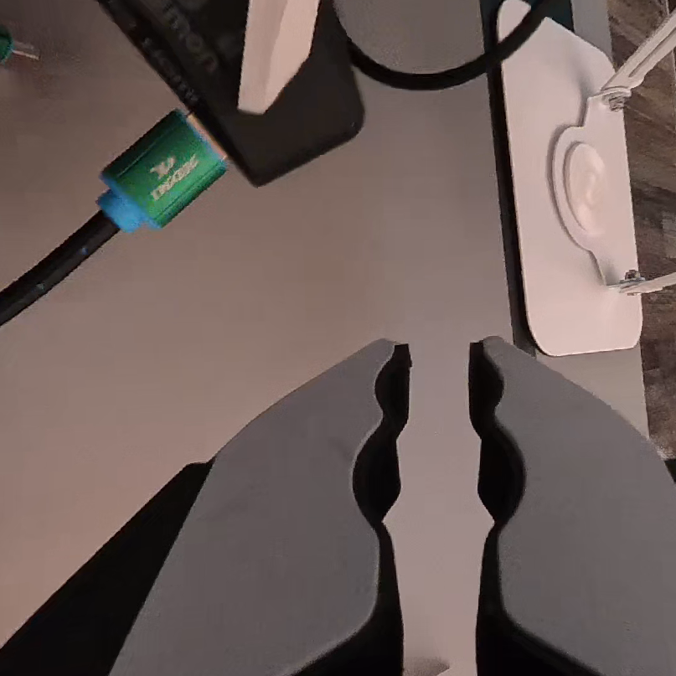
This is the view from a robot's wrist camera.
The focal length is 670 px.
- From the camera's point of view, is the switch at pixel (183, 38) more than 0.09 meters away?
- Yes.
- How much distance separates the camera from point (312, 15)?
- Approx. 0.174 meters.
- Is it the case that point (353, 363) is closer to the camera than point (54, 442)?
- Yes.
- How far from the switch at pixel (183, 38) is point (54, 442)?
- Approx. 0.125 meters.
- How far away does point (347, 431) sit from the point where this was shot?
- Approx. 0.102 meters.
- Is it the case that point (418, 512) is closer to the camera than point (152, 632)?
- No.
